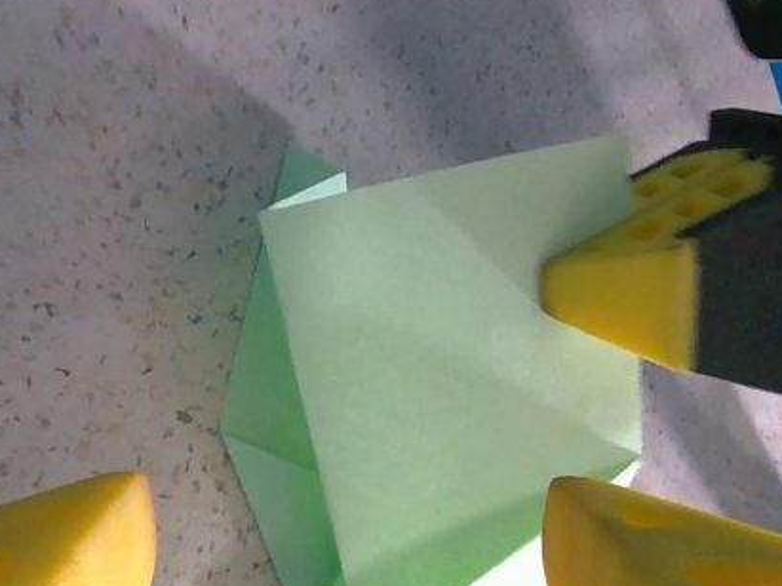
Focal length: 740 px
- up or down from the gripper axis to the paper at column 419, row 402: down
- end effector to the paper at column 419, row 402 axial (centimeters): 8.2
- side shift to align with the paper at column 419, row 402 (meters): right 0.018
